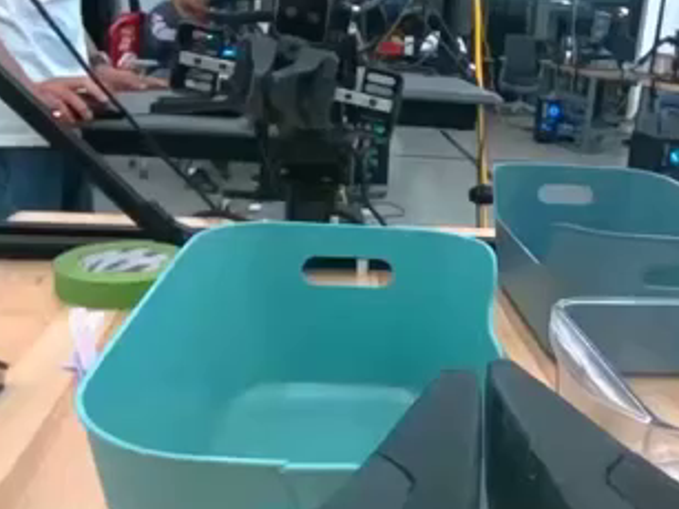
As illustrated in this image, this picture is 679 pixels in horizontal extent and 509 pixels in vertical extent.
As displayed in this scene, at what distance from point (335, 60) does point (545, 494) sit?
0.517 metres

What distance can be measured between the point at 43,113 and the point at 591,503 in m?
0.720

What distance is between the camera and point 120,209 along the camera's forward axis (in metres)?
0.749

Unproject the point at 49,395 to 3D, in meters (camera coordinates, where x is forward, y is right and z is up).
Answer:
(0.502, -0.193, -0.095)

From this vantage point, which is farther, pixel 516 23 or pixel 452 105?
pixel 516 23

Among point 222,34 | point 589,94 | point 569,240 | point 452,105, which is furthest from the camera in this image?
point 589,94

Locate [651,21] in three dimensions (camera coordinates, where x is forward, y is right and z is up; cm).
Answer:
(496.8, 225.1, 168.5)

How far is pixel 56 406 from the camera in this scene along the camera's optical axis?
48.6 centimetres

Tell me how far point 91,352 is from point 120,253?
17.0 centimetres

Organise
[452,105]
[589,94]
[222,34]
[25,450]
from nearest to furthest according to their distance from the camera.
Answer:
[25,450] → [222,34] → [452,105] → [589,94]

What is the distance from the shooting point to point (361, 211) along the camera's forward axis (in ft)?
2.481

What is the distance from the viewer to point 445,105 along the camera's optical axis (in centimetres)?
117.4

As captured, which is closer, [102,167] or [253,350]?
[253,350]

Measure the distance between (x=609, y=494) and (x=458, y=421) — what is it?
0.020m

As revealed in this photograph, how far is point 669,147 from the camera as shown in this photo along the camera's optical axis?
4339 millimetres

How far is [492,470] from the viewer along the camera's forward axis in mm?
90

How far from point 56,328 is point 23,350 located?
0.044m

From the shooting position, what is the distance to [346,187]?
2.434 ft

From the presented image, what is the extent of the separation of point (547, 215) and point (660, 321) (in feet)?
0.794

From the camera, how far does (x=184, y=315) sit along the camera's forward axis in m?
0.401

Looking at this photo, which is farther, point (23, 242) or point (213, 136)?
point (213, 136)

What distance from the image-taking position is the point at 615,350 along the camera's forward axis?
517 millimetres

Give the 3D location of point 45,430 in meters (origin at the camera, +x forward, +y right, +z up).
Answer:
(0.460, -0.180, -0.109)
